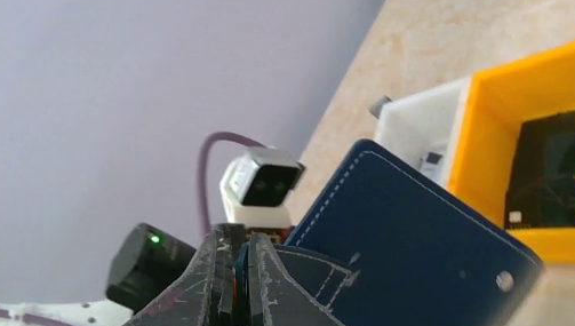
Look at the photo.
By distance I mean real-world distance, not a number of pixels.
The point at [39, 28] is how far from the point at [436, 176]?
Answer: About 585 millimeters.
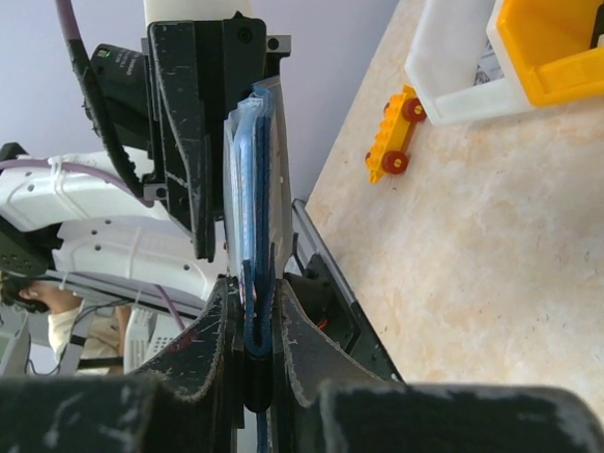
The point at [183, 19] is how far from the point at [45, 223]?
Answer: About 300 millimeters.
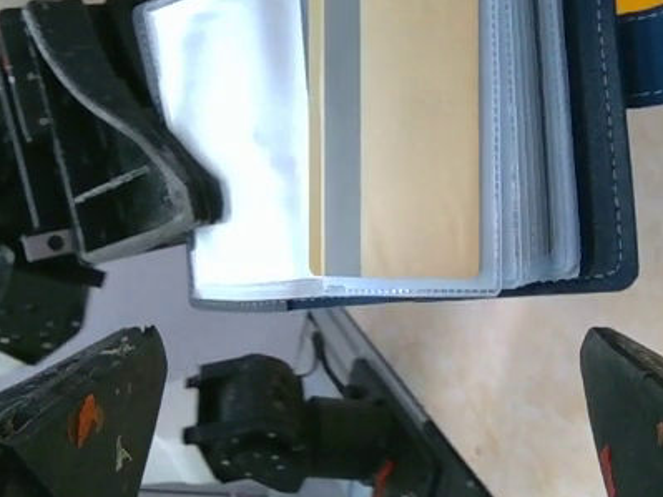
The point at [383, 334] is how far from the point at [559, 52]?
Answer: About 508 millimeters.
